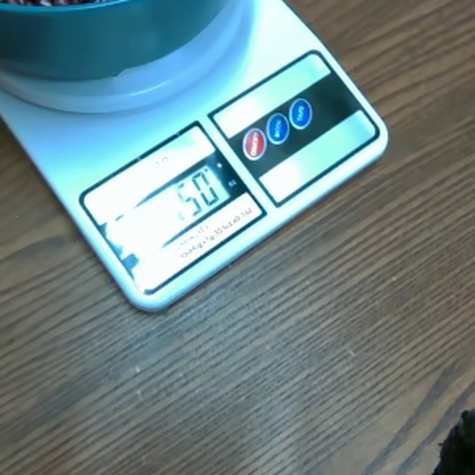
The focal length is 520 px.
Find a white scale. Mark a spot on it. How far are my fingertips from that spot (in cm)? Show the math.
Where the fingertips would meet: at (200, 447), depth ~ 9.5 cm
White scale: at (188, 150), depth ~ 24.3 cm
Ahead = object depth - fingertip depth = 24.3 - 9.5 = 14.8 cm
Right of the fingertips ~ -0.7 cm
Down from the fingertips ~ -8.8 cm
Total distance = sqrt(ahead**2 + right**2 + down**2) = sqrt(14.8**2 + (-0.7)**2 + (-8.8)**2) = 17.2 cm
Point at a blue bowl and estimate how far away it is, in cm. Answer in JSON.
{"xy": [70, 42], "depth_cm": 18.3}
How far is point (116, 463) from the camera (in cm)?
22.1
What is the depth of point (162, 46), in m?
0.21
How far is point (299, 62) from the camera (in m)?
0.26
